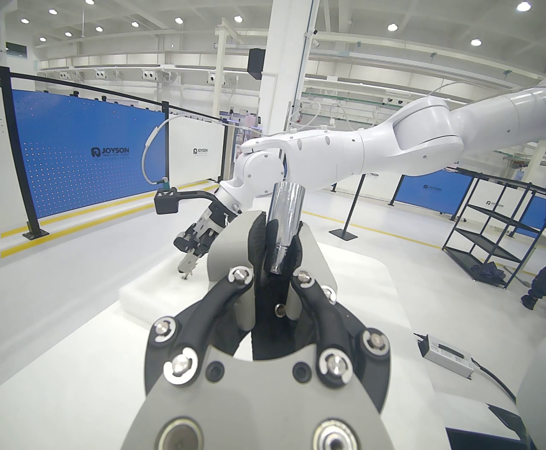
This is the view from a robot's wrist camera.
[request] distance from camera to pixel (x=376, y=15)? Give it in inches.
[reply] approximately 151.8 inches
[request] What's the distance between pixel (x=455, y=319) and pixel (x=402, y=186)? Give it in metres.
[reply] approximately 4.051 metres
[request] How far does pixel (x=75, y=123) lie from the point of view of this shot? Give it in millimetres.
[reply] approximately 1572 millimetres
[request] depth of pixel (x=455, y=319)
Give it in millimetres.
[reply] approximately 1445 millimetres
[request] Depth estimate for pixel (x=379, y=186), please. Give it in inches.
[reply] approximately 191.8 inches
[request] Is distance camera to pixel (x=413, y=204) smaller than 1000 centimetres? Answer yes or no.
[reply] yes
